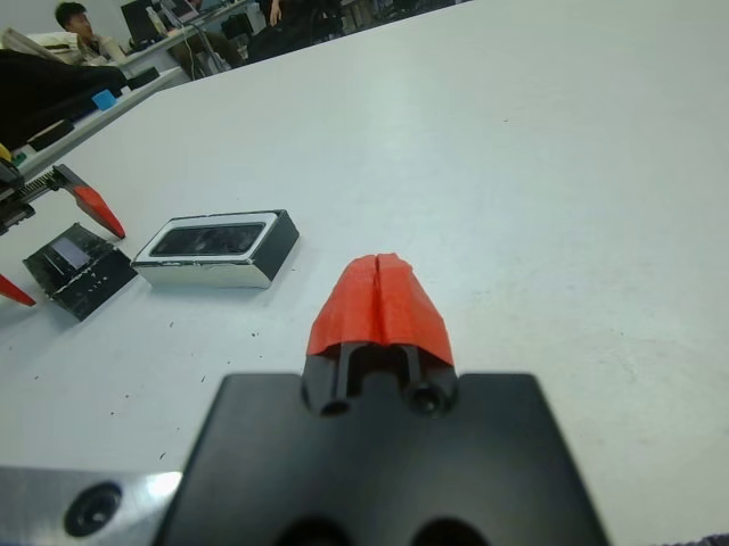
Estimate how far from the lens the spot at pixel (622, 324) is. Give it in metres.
approximately 0.131 meters

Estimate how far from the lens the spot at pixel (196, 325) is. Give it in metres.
approximately 0.200 meters

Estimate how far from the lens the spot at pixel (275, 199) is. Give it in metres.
approximately 0.277 meters

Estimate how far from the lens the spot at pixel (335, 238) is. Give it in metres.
approximately 0.221 meters

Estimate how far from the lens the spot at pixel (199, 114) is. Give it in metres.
approximately 0.515 meters

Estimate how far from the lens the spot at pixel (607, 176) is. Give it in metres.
approximately 0.190 meters

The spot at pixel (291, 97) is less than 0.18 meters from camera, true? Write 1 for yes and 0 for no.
0

